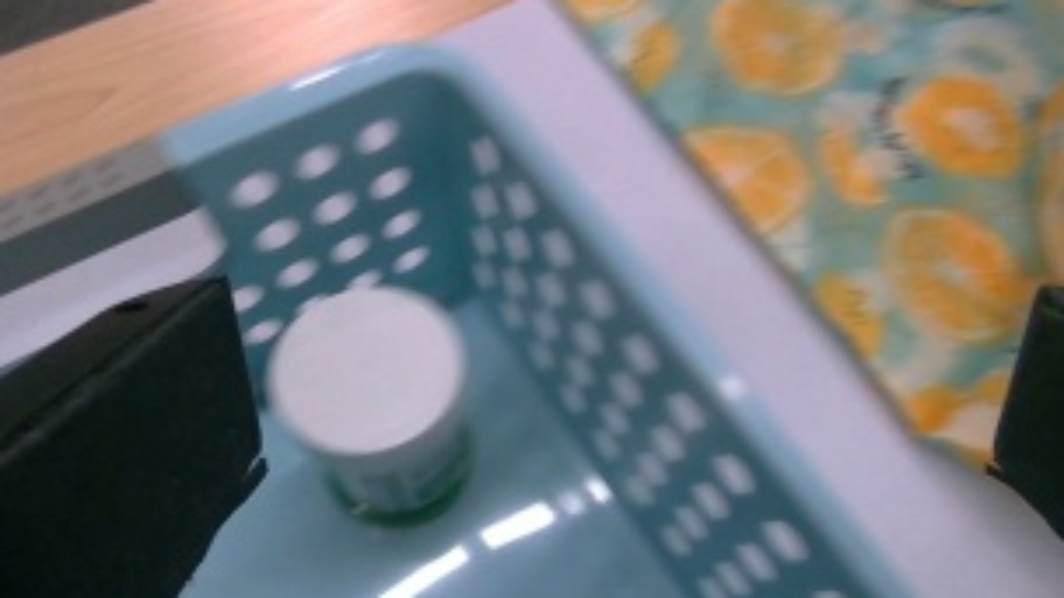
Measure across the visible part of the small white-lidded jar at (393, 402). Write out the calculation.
Physical size ≈ 4.0 cm
Opposite edges: (271, 402), (463, 402)
Size in the image = 463 − 271 = 192 px
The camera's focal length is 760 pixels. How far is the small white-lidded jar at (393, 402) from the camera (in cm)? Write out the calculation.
Depth = focal length × physical size ÷ size in the image = 760 × 4.0 ÷ 192 = 15.8 cm
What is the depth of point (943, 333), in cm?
23.0
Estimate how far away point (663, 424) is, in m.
0.16
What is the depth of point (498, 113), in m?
0.16
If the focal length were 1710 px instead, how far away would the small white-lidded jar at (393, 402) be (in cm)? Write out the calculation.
Depth = focal length × physical size ÷ size in the image = 1710 × 4.0 ÷ 192 = 35.6 cm
